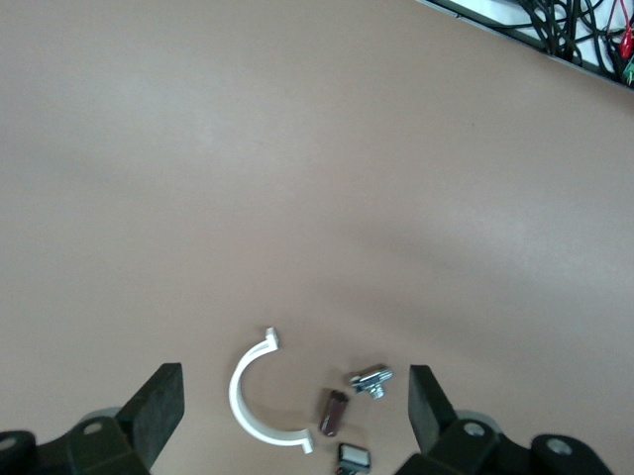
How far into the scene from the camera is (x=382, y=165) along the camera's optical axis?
52.7 centimetres

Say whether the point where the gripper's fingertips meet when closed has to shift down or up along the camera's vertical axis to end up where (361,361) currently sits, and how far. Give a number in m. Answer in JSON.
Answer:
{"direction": "down", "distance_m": 0.117}

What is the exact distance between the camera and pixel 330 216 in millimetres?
538

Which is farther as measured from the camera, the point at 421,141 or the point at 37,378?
the point at 37,378

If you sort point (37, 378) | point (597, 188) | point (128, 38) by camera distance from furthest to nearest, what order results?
point (37, 378)
point (597, 188)
point (128, 38)

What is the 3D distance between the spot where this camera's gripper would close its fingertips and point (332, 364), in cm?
42.9

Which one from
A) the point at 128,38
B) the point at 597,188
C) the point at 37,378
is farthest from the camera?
the point at 37,378

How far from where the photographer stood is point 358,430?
59.2 cm

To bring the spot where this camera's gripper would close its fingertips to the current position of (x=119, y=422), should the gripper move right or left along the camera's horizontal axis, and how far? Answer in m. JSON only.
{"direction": "left", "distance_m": 0.049}

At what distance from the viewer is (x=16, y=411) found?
585 millimetres

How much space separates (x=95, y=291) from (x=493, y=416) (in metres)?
0.629

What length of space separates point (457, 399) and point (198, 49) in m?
0.623

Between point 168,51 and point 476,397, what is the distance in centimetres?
66.3

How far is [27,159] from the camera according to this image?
0.524 m

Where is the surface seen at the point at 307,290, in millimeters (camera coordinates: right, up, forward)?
(-18, -70, 556)

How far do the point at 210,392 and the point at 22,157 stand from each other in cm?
42.6

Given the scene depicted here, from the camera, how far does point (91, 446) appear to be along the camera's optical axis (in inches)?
3.80

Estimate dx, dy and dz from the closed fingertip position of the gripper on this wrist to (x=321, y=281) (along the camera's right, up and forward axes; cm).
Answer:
(1.2, 0.5, 38.9)

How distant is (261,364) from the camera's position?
1.884ft

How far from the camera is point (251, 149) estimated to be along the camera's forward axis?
523mm

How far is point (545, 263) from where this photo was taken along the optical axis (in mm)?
550

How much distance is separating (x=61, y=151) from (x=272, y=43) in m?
0.324

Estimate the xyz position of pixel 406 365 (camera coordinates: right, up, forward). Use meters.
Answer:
(0.130, -0.186, 0.575)

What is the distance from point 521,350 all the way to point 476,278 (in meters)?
0.135

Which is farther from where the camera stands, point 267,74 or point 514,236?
point 514,236

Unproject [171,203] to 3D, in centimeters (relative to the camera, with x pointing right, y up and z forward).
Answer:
(-20.7, 5.4, 53.4)

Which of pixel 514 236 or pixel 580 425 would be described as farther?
pixel 580 425
